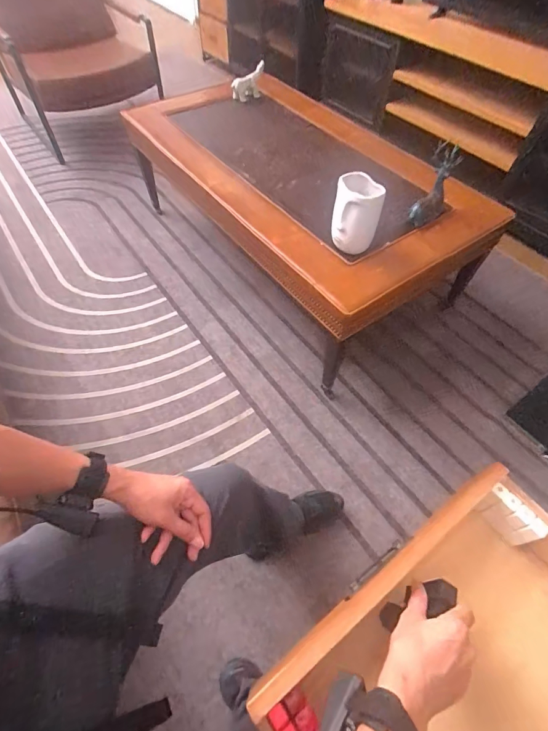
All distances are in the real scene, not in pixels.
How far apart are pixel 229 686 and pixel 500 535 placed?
2.240 feet

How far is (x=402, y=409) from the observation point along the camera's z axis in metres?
1.355

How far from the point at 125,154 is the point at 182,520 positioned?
2439 mm

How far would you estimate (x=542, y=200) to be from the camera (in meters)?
1.919

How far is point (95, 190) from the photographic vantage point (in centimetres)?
208.5

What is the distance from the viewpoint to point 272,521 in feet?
2.081

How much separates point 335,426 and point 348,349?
308 millimetres

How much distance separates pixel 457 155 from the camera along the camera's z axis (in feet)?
3.586

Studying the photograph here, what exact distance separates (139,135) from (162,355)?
3.047ft

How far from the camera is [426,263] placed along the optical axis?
1081 millimetres

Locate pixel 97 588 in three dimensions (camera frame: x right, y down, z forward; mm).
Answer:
(-219, 277, 465)

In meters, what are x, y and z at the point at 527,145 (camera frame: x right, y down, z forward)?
(1.209, -1.048, 1.785)

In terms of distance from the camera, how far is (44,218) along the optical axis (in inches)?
80.54

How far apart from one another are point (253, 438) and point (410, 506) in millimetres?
527

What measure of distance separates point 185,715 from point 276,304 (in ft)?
4.301

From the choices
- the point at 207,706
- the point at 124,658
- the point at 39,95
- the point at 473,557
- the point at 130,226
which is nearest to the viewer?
the point at 124,658

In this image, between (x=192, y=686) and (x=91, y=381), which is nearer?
(x=192, y=686)

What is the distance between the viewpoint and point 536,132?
173.2 centimetres

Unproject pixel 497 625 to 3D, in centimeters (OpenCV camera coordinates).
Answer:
(31.0, 36.0, 51.8)

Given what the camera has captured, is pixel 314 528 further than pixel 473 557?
Yes

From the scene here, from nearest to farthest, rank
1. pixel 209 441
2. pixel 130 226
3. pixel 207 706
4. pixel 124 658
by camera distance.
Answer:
pixel 124 658 → pixel 207 706 → pixel 209 441 → pixel 130 226

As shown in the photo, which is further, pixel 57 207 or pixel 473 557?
pixel 57 207

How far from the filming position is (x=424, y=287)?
1180mm
